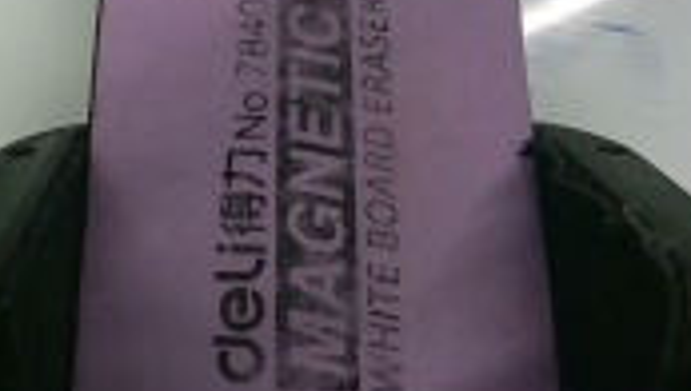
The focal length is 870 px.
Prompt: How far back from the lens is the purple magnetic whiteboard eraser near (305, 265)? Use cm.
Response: 8.5 centimeters

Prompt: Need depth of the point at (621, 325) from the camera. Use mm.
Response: 77 millimeters

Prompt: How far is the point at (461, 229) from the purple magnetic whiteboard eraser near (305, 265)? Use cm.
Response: 1.6 centimeters

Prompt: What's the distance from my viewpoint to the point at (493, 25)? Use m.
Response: 0.096 meters

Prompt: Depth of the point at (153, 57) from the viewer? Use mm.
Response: 90 millimeters

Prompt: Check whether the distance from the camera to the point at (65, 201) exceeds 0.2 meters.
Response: nope

